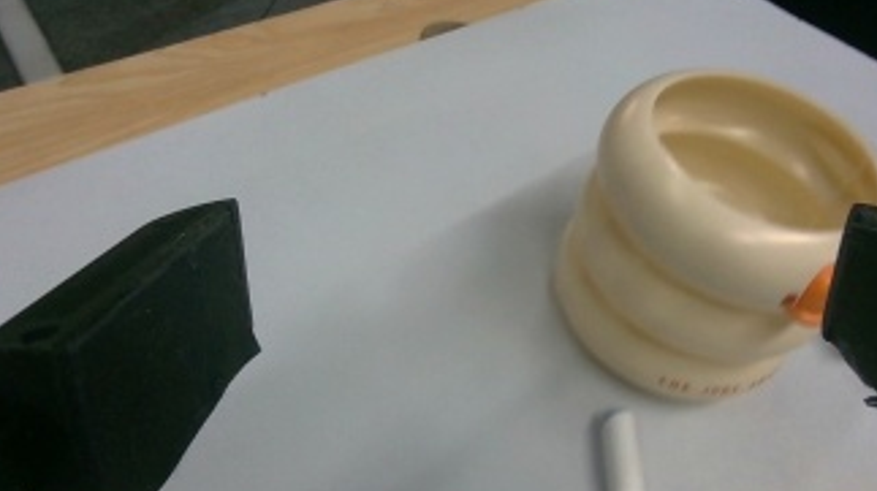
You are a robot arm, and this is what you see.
Query: What does the cream holder measure across?
A) 0.075 m B) 0.042 m
Result: A
Query: What's the end-to-end length of the cream holder?
A) 0.235 m B) 0.125 m
Result: B
